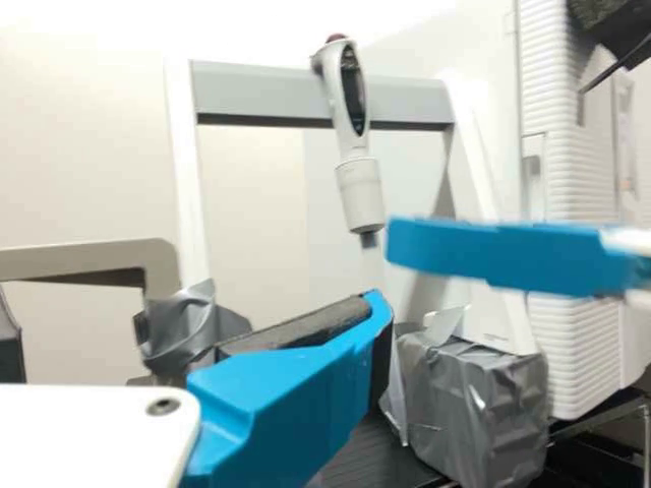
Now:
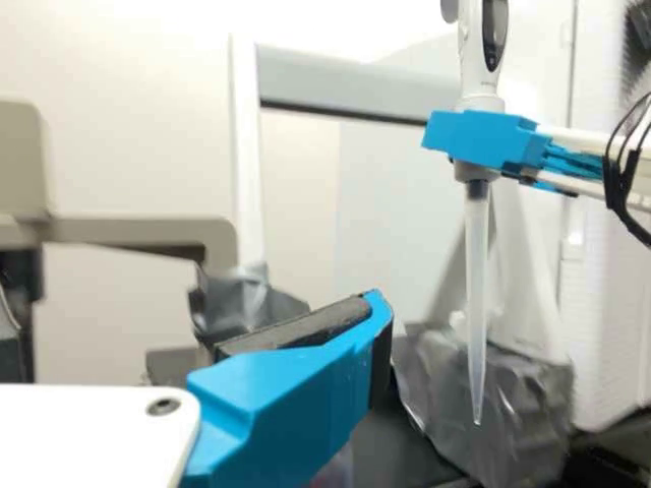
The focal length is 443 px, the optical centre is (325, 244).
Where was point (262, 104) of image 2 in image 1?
[200, 118]
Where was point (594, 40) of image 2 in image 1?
[537, 25]
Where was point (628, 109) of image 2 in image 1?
[580, 91]
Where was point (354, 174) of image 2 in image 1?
[321, 179]
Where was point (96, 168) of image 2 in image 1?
[62, 194]
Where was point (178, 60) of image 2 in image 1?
[138, 79]
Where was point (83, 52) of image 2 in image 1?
[40, 79]
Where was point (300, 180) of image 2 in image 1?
[275, 189]
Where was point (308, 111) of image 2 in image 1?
[250, 121]
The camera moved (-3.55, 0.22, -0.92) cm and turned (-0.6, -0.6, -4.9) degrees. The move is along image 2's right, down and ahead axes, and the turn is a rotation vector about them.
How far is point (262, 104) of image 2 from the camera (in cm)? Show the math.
Same point in image 1: (200, 118)
Lens distortion: small
Corrected for the turn = (200, 118) rotated by (0.6, 0.6, 4.9) degrees = (216, 103)
Shift in x = 216 - 262 = -46 px
Pixels from centre = 216 - 325 = -109 px
Depth = (focal length × move right - pixels from centre × move ahead) / shift = (443 × (-3.55) - (-109) × (-0.92)) / (-46) = (-1572.65 - 100.28) / (-46) = -1672.93 / (-46) = 36.4 cm
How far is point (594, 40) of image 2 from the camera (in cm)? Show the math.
Same point in image 1: (537, 25)
Lens distortion: small
Corrected for the turn = (537, 25) rotated by (0.6, 0.6, 4.9) degrees = (562, 37)
Shift in x = 562 - 594 = -32 px
Pixels from centre = 562 - 325 = 237 px
Depth = (focal length × move right - pixels from centre × move ahead) / shift = (443 × (-3.55) - 237 × (-0.92)) / (-32) = (-1572.65 - (-218.04)) / (-32) = -1354.61 / (-32) = 42.3 cm
